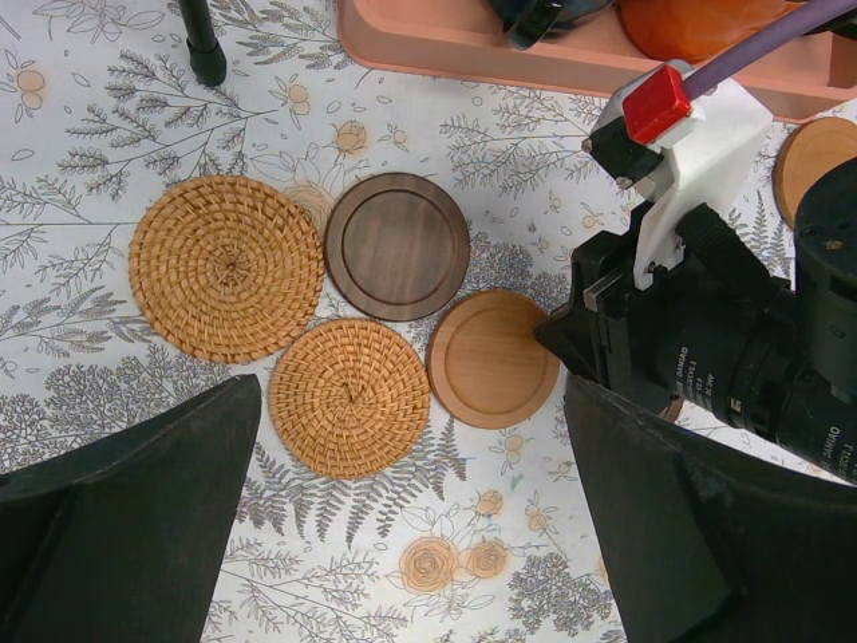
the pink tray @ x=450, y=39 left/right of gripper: right
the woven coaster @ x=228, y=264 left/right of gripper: left
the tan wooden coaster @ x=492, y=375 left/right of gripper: right
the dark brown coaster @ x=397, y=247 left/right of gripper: left
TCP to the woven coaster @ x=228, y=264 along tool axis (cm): 13.7
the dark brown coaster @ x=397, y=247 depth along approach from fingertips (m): 0.159
